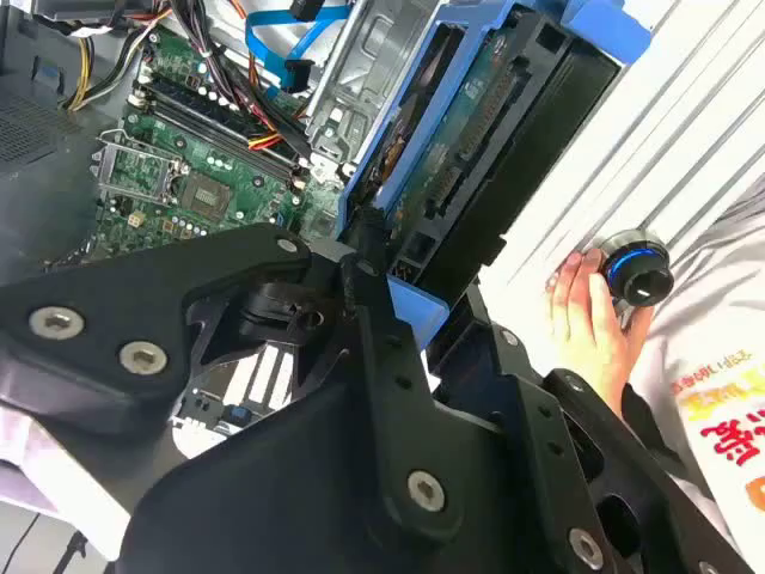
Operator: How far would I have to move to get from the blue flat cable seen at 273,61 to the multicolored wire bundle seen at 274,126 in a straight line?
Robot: Approx. 12.1 centimeters.
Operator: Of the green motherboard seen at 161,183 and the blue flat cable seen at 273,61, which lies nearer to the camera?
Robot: The blue flat cable.
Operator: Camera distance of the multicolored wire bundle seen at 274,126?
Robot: Approx. 34.4 centimeters.
